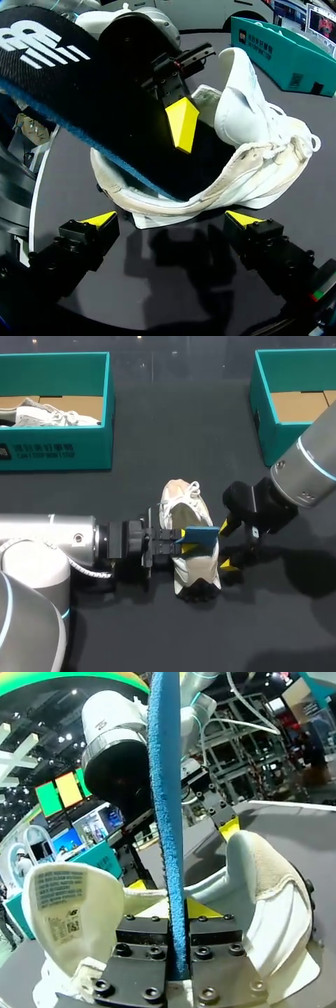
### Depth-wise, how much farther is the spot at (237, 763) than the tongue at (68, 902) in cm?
198.4 cm

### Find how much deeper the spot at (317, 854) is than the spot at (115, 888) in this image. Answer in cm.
8.0 cm

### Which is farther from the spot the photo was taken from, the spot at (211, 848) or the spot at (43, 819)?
the spot at (43, 819)

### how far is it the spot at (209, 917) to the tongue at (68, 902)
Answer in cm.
8.6 cm

